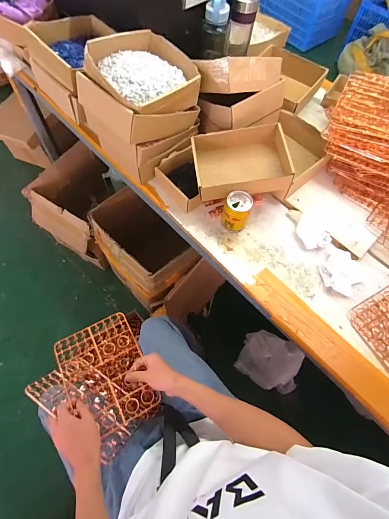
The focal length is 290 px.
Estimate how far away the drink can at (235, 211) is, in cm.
68.4
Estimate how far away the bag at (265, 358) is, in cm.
117.8
